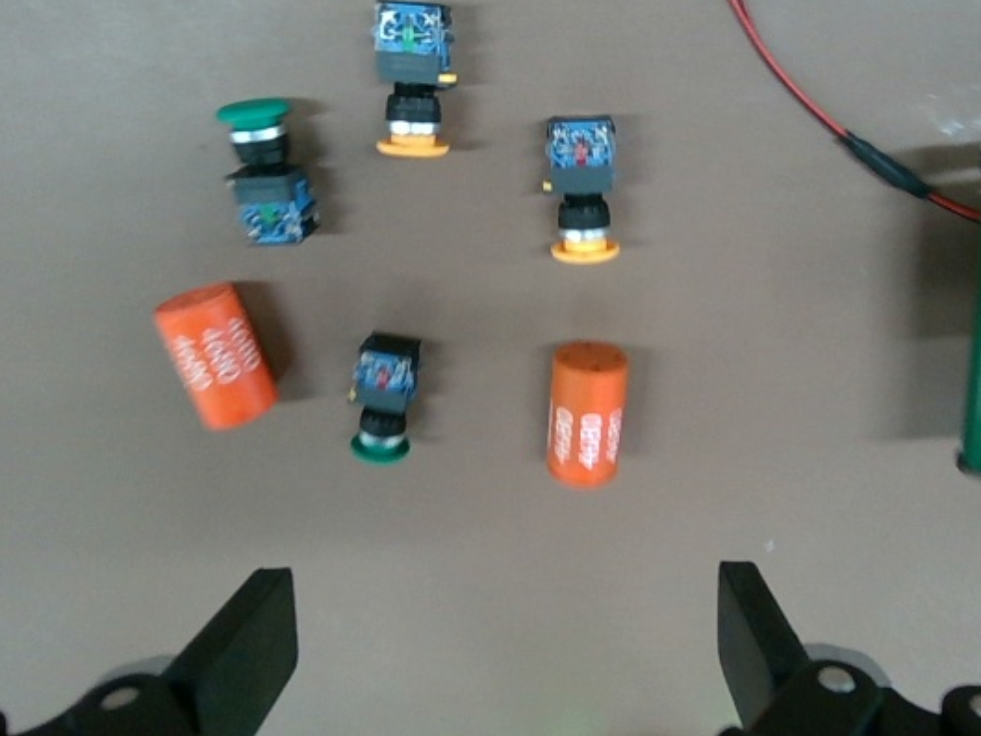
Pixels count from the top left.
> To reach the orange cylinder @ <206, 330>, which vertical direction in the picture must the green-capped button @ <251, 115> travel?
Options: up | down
down
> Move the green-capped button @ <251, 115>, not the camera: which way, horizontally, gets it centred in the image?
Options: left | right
right
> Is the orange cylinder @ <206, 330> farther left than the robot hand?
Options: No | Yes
Yes
